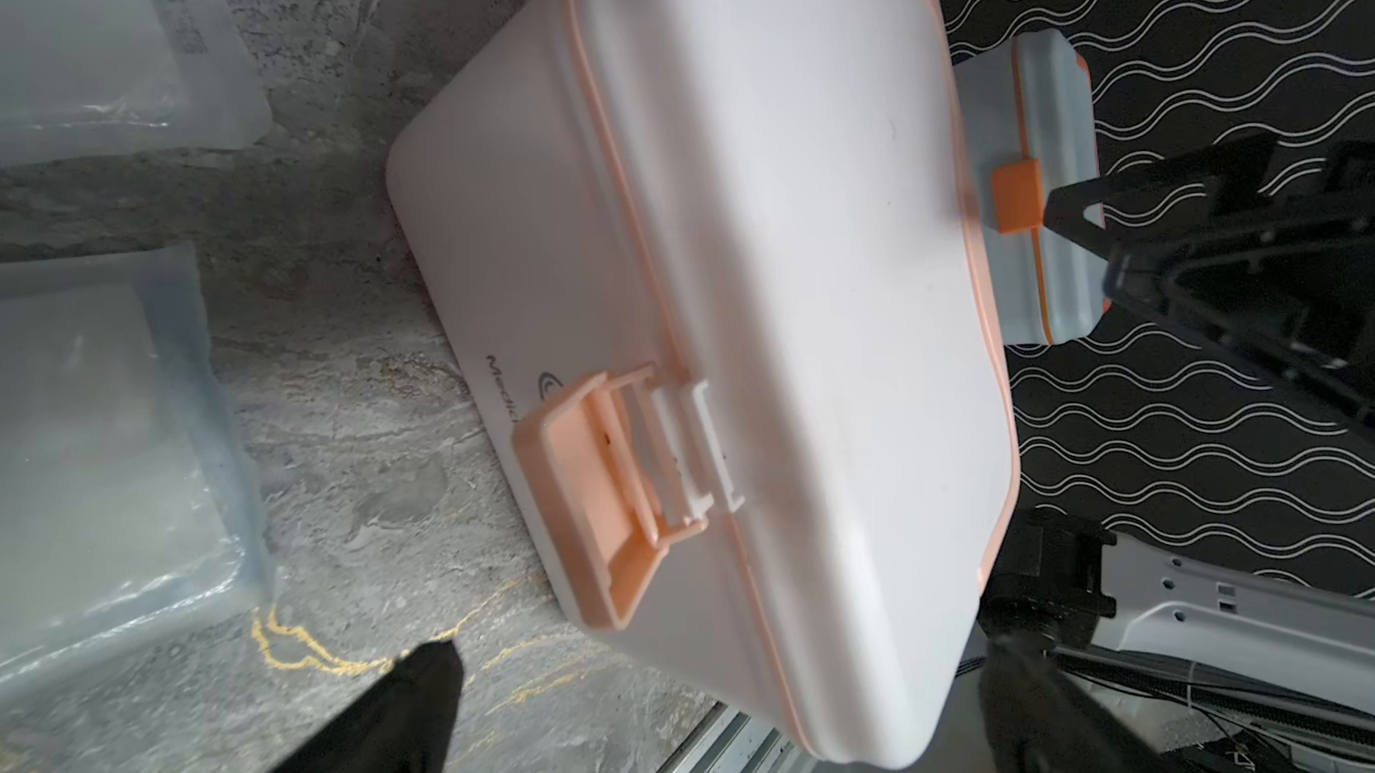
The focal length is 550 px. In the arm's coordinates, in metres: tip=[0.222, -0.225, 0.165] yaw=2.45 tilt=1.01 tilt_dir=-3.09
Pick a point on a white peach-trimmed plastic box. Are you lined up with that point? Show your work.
White peach-trimmed plastic box: pixel (681, 187)
Going straight down, the gripper lands at: (393, 564)
Error right in the image ~ 0.000 m
Error up in the image ~ 0.087 m
Image right, in the arm's axes = (cos(yaw), sin(yaw)) = (cos(2.45), sin(2.45)) = (-0.770, 0.638)
Image up, in the arm's axes = (-sin(yaw), cos(yaw)) = (-0.638, -0.770)
Move = error right * image right + error up * image up = 0.000 * (-0.770, 0.638) + 0.087 * (-0.638, -0.770) = (-0.056, -0.067) m
New position = tip + move = (0.222, -0.225) + (-0.056, -0.067) = (0.166, -0.292) m
Length of the move = sqrt((-0.056)**2 + (-0.067)**2) = 0.087 m
Lined up (within 0.02 m)? 0.087 >= 0.02, so no
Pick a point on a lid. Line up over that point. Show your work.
Lid: pixel (764, 49)
Going straight down, the gripper lands at: (393, 564)
Error right in the image ~ 0.011 m
Error up in the image ~ 0.115 m
Image right, in the arm's axes = (cos(yaw), sin(yaw)) = (cos(2.45), sin(2.45)) = (-0.770, 0.638)
Image up, in the arm's axes = (-sin(yaw), cos(yaw)) = (-0.638, -0.770)
Move = error right * image right + error up * image up = 0.011 * (-0.770, 0.638) + 0.115 * (-0.638, -0.770) = (-0.082, -0.082) m
New position = tip + move = (0.222, -0.225) + (-0.082, -0.082) = (0.140, -0.307) m
Length of the move = sqrt((-0.082)**2 + (-0.082)**2) = 0.116 m
Lined up to begin with (within 0.02 m)? 0.116 >= 0.02, so no
